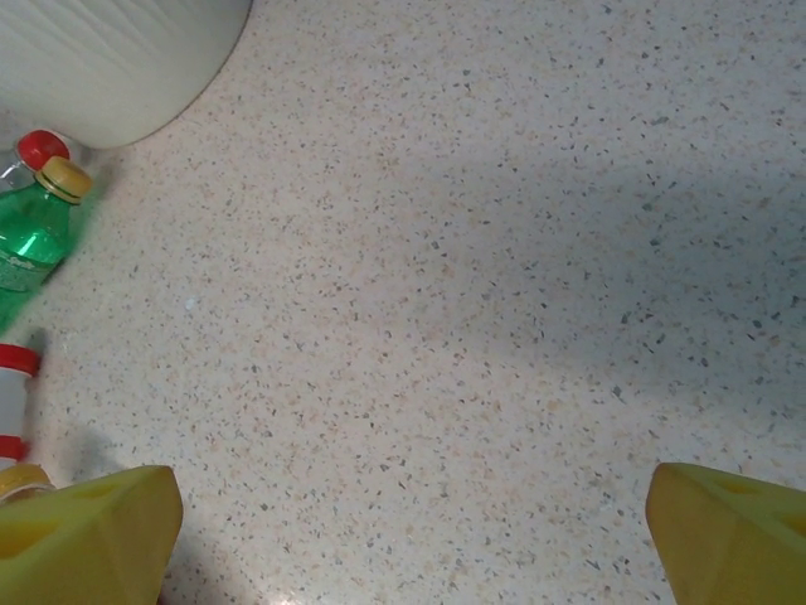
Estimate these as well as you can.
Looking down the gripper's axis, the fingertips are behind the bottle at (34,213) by 27 centimeters.
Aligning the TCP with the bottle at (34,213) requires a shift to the left.
